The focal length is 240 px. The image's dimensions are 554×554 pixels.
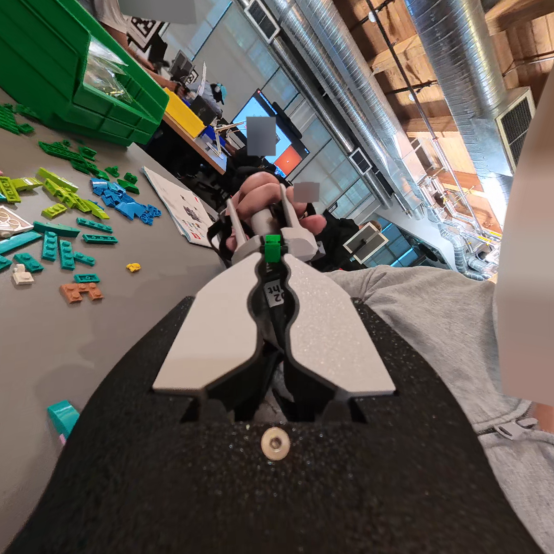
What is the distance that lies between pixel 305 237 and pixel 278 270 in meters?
0.081

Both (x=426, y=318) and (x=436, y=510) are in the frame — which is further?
(x=426, y=318)

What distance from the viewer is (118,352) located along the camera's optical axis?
0.178 metres

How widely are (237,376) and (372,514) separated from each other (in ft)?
0.129

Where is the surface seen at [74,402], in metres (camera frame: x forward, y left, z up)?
(0.138, 0.116, -0.071)

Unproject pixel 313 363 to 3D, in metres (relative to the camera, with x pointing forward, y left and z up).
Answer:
(0.071, -0.010, -0.025)

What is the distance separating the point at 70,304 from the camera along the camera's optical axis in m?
0.176

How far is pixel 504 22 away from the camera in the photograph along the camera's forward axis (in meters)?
2.159

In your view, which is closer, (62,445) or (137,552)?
(137,552)

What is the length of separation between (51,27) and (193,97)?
6.050 feet

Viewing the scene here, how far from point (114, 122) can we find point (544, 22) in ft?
12.511

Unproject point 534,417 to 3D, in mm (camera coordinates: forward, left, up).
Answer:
(187, -192, -105)

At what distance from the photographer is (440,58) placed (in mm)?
2177

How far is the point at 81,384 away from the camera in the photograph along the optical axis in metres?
0.147

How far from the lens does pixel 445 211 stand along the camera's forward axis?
5016 mm

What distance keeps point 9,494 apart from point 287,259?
15.5 cm

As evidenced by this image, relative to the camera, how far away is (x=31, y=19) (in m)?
0.264

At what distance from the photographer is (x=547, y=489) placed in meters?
0.155

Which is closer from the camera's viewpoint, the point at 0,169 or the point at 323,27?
the point at 0,169

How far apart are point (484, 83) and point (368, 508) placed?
334.2cm

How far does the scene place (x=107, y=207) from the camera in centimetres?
29.1

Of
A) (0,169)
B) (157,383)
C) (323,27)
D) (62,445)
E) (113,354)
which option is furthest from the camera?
(323,27)

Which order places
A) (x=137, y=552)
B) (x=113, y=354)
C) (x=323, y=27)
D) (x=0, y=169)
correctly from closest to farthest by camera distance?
(x=137, y=552) < (x=113, y=354) < (x=0, y=169) < (x=323, y=27)
